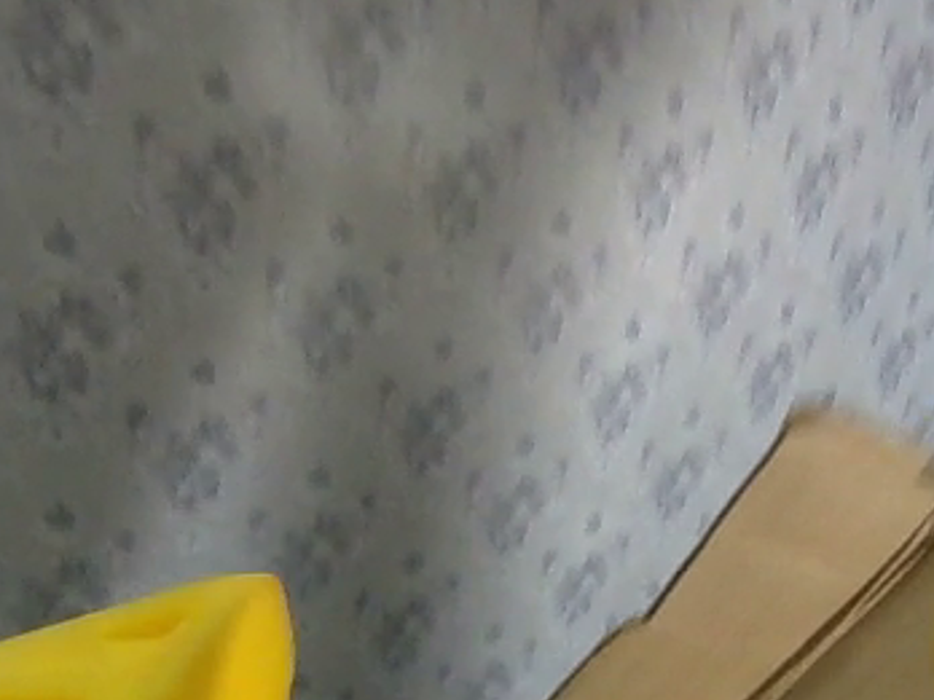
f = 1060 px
- How far does the paper box seen at x=849, y=658 lie from the point of view of this shot in centimetres? Roughly is fine.
= 20
- Measure how far the paper box seen at x=849, y=658 sits above or below the gripper's centerline in the wrist view. Measure in centimetres. Roughly is fine. Use signs: + is up.
= -9
- Where is the paper box seen at x=849, y=658 left-right relative to the gripper fingers, and how far in centimetres? Roughly is fine. Use signs: + is right.
= 5
